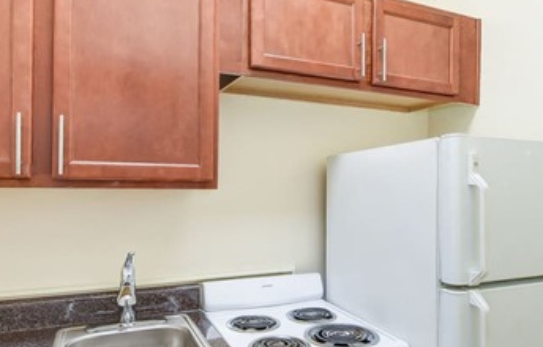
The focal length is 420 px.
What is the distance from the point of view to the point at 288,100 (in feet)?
6.68

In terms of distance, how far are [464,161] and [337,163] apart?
2.21ft

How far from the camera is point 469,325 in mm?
1287

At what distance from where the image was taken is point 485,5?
201cm

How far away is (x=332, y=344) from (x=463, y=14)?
1636 mm

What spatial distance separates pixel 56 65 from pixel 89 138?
23 cm

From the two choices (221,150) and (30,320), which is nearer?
(30,320)

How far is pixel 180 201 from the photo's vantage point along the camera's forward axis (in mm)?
1812

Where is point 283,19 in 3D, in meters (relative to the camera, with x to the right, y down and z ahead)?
(0.04, -0.58, 1.60)

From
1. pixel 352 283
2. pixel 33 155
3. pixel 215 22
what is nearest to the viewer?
pixel 33 155

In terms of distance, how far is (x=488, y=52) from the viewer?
1985 mm

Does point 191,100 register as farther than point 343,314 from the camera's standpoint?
No

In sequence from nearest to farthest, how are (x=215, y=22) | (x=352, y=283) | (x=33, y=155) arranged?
(x=33, y=155), (x=215, y=22), (x=352, y=283)

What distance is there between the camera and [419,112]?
2.33m

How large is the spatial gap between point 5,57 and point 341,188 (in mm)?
1301

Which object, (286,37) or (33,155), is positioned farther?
(286,37)

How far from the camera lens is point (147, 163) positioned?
1.37m

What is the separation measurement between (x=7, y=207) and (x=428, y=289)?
1.51 metres

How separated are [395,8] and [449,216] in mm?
975

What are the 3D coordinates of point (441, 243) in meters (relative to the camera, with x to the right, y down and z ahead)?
(0.53, 0.22, 1.32)

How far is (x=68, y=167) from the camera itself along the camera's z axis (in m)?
1.27

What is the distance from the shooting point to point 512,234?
4.46 ft

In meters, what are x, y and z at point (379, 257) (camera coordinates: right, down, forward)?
(0.41, 0.32, 1.60)
